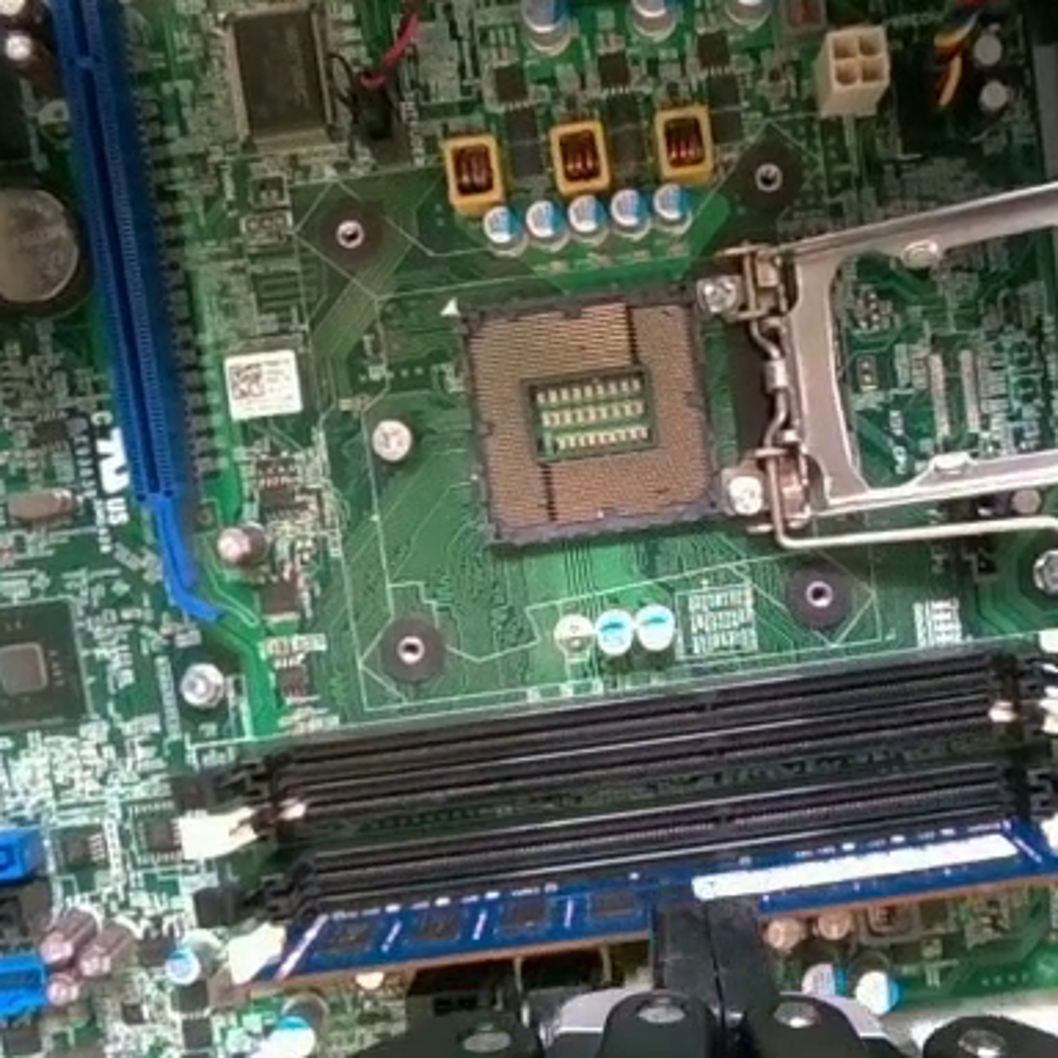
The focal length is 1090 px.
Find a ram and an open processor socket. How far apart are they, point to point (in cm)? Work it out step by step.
Ram: at (491, 918), depth ~ 19.0 cm
Open processor socket: at (599, 420), depth ~ 19.6 cm
Difference across the image ~ 9.0 cm
Depth difference = 19.6 - 19.0 = 0.6 cm
Distance = sqrt(difference across the image**2 + depth difference**2) = sqrt(9.0**2 + 0.6**2) = 9.0 cm
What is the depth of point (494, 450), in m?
0.196
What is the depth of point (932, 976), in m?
0.206
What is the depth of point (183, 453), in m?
0.193
